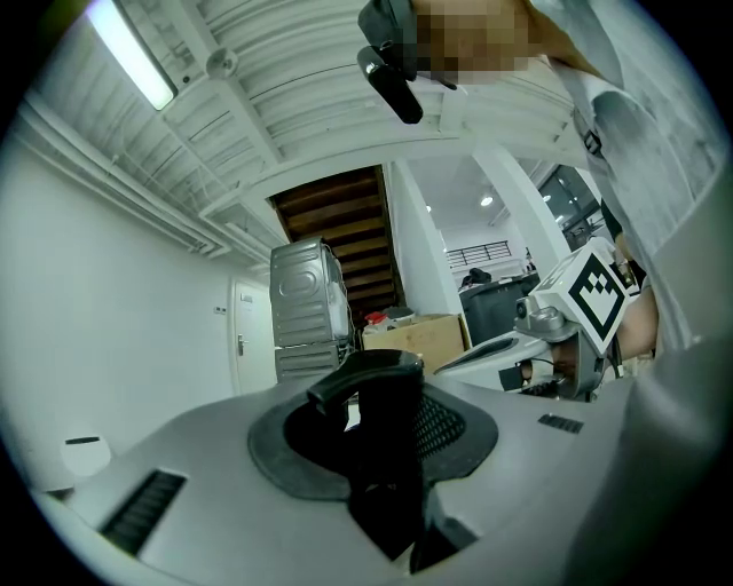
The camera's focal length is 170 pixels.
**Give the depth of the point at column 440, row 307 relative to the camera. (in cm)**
126.6

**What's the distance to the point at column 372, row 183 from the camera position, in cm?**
180.5

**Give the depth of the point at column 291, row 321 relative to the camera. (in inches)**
49.2

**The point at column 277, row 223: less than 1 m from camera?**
No.

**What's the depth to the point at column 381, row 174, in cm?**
172.5

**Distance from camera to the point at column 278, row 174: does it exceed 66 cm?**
Yes.

